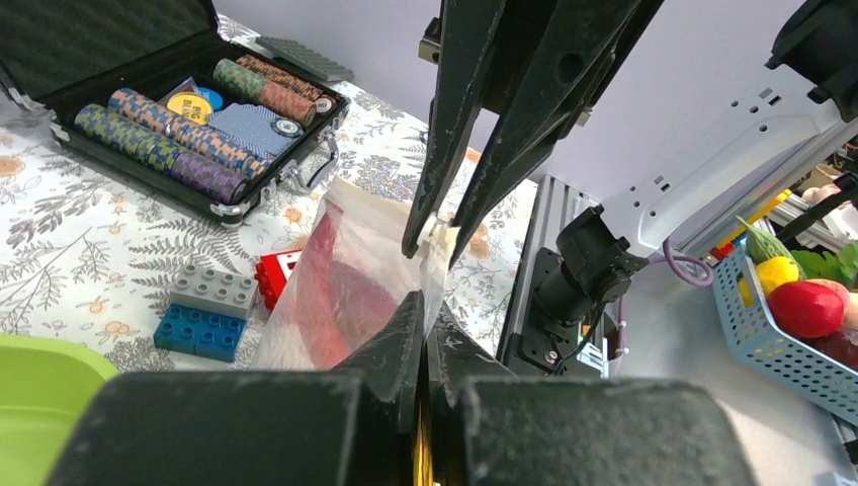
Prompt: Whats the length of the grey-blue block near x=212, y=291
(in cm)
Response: 6.6 cm

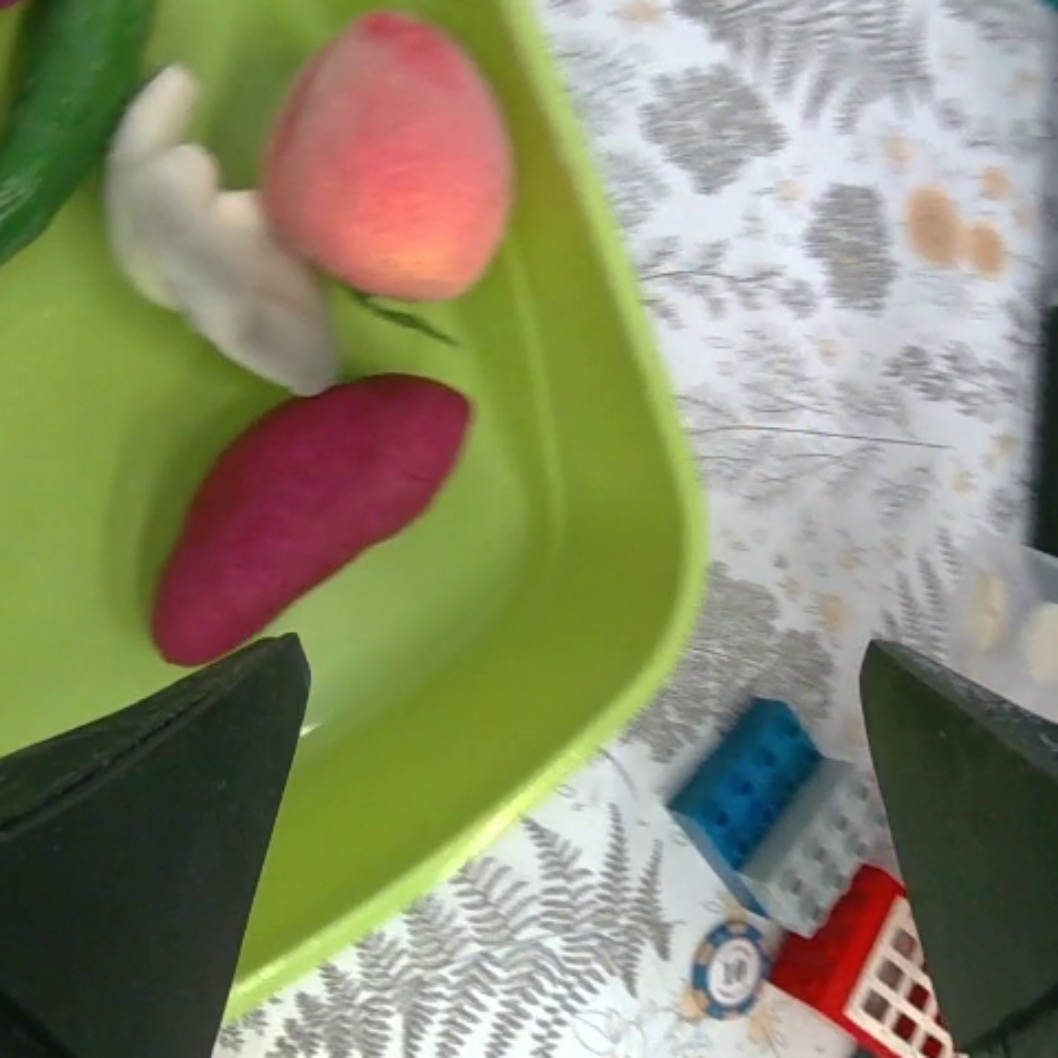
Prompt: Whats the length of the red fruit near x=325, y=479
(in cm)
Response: 10.2 cm

